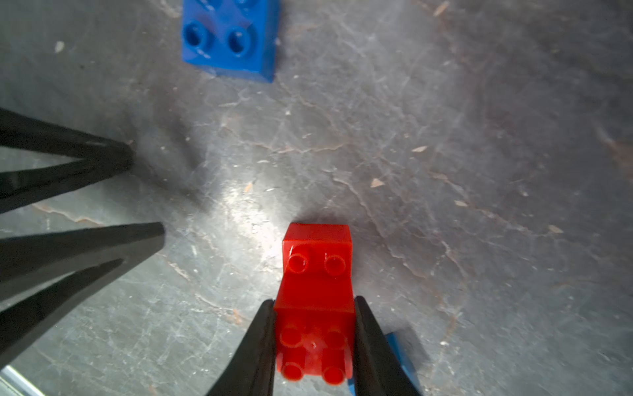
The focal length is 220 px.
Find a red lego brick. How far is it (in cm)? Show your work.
Pixel: (315, 297)
Endpoints: (275, 302), (353, 305)
Span in the image = √((353 − 275)² + (305 − 302)²) = 78 px
True span ≈ 3.0 cm
Distance from the camera = focal length × true span ÷ span in the image = 220 × 3.0 ÷ 78 = 8.5 cm
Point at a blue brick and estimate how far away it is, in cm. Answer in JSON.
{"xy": [229, 29], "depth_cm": 8.2}
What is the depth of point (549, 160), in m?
0.102
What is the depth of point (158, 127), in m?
0.112
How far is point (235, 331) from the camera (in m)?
0.137
